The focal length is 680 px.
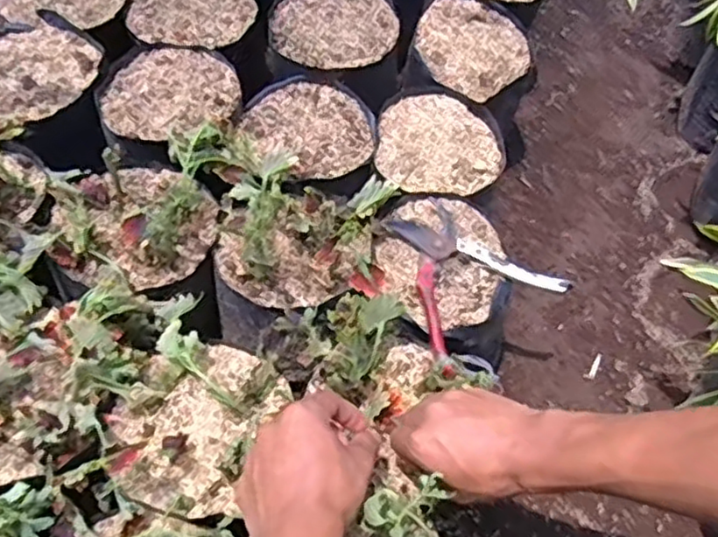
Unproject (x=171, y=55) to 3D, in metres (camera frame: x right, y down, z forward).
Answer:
(-0.222, -0.254, 0.824)

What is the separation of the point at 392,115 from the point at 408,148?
1.87 inches

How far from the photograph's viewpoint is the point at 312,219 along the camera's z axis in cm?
69.3

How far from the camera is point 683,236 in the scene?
890mm

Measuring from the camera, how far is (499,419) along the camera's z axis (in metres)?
0.46

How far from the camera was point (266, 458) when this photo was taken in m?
0.43

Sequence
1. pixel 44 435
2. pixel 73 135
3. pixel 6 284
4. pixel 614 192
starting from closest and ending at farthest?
pixel 44 435, pixel 6 284, pixel 73 135, pixel 614 192

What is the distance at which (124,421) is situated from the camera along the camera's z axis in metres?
0.58

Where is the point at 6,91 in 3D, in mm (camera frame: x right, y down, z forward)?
(-385, -195, 773)

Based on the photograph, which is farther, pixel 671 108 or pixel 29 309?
pixel 671 108

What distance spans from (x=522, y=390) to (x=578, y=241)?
9.27 inches

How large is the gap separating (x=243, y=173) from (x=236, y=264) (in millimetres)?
102

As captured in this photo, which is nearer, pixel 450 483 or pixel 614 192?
pixel 450 483

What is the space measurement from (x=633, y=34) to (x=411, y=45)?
475mm

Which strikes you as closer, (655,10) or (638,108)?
(638,108)

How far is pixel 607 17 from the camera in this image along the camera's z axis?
43.91 inches

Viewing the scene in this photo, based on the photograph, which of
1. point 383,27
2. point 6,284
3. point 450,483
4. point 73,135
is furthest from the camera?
point 383,27

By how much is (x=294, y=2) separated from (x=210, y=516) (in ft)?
2.05

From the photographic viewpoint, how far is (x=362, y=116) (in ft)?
2.63

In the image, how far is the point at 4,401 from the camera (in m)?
0.57

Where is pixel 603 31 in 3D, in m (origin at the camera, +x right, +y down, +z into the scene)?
(0.407, -0.395, 1.095)

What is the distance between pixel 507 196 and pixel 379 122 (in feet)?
0.77

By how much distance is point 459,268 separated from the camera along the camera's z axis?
2.193 ft
